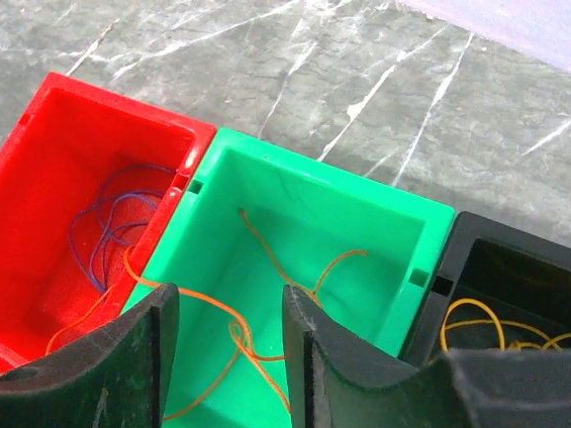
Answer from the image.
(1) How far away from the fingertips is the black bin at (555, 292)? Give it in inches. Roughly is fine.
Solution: 6 inches
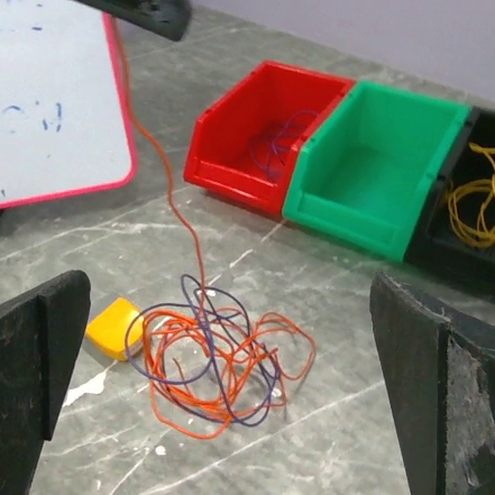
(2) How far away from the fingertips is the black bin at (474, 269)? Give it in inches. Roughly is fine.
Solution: 12 inches
